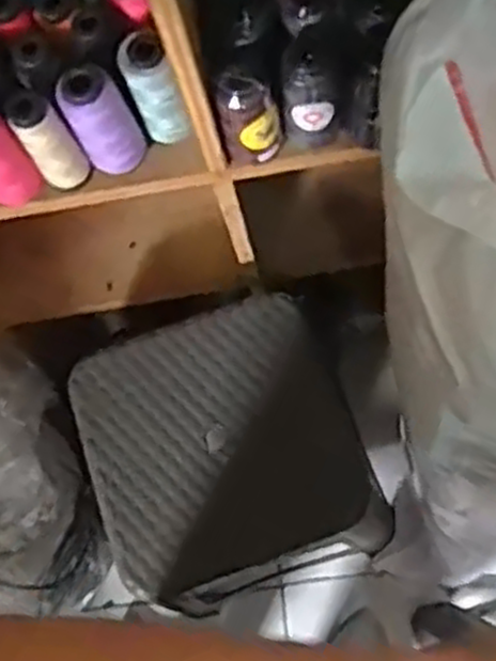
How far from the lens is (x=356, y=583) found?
4.165 ft

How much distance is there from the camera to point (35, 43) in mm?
654

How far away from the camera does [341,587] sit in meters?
1.269

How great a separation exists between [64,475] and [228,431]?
1.085ft

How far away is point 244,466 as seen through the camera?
0.863 metres

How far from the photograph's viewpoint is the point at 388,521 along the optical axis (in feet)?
4.144

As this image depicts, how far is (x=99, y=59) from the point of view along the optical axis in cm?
65.9

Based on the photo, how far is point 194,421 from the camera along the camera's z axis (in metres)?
0.895

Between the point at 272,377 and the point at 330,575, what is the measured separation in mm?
497

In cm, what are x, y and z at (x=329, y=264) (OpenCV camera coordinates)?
(11.2, -9.0, 109.4)

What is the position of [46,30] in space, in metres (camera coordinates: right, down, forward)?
(-0.160, -0.241, 0.659)

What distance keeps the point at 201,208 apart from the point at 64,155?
0.387 metres

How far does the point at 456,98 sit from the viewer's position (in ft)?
1.566

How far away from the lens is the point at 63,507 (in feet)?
3.668

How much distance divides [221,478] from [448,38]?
1.749ft

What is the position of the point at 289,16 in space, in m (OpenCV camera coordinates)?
(0.034, -0.253, 0.648)

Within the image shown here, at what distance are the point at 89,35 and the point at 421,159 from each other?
0.339m
